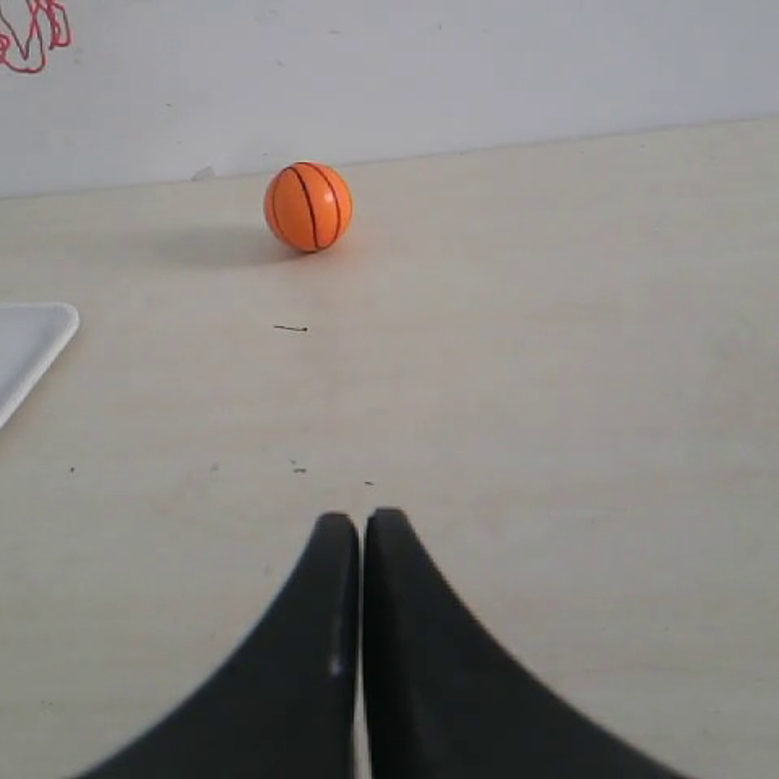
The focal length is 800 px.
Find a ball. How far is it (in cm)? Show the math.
Location: (310, 205)
Edges: (263, 207), (352, 207)
Apparent size = 352 − 263 = 89 px
True size ≈ 5.9 cm
Depth = focal length × true size ÷ apparent size = 800 × 5.9 ÷ 89 = 53.0 cm
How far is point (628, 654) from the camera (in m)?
0.28
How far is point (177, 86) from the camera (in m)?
0.65
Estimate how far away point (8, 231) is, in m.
0.66
